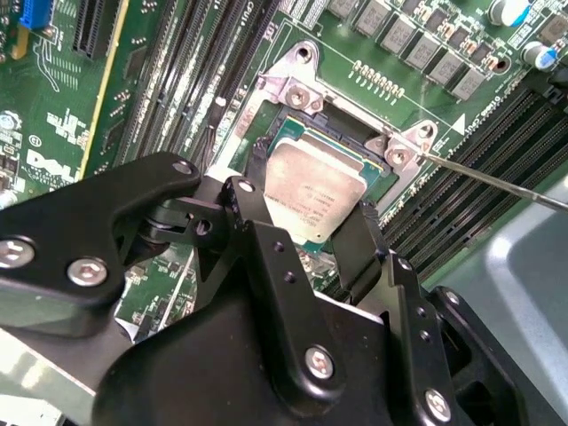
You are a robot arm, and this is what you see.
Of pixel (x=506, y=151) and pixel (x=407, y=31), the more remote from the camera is pixel (x=506, y=151).
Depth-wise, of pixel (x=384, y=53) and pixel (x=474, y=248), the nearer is pixel (x=384, y=53).
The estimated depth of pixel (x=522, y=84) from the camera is 12.5 centimetres.
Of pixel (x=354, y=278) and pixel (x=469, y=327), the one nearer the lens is pixel (x=469, y=327).
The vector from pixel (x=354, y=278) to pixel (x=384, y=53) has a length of 8.1 centimetres.
